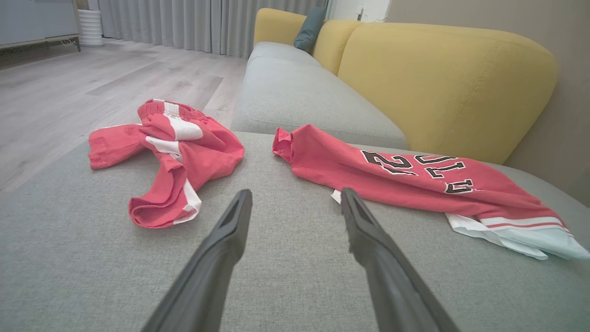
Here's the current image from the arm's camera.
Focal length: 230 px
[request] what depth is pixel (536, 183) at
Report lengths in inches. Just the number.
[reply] 20.5
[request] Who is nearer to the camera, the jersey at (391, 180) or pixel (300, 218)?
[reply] pixel (300, 218)
